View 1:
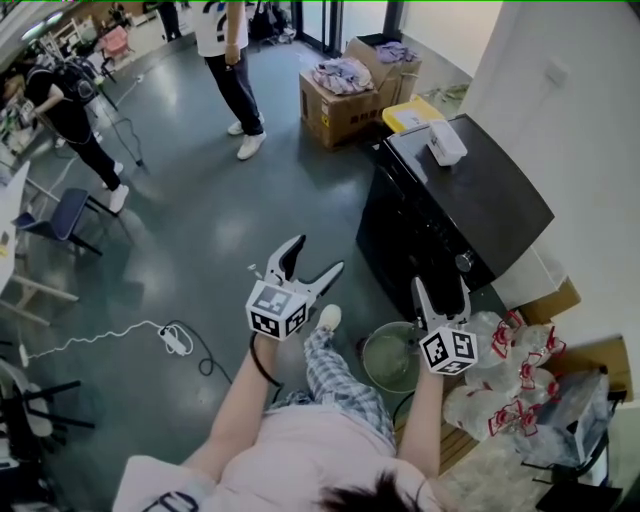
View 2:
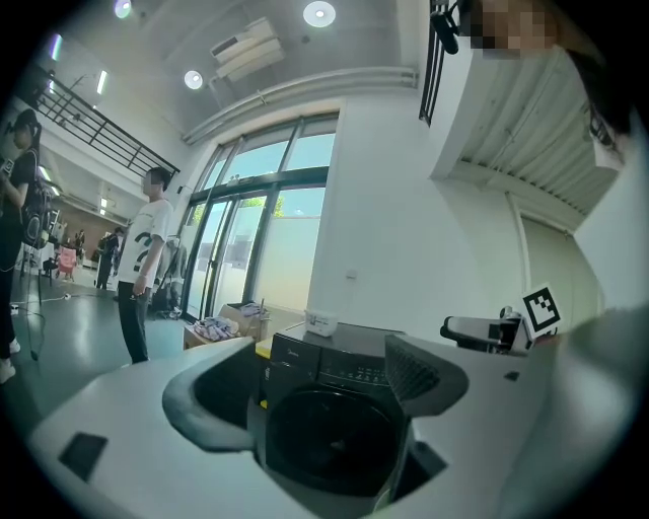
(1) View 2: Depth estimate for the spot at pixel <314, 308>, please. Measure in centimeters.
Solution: 134 centimeters
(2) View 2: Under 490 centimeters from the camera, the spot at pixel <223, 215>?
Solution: yes
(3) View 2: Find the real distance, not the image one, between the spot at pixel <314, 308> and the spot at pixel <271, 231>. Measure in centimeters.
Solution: 123 centimeters
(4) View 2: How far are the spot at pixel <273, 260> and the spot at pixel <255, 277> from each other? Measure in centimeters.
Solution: 35 centimeters
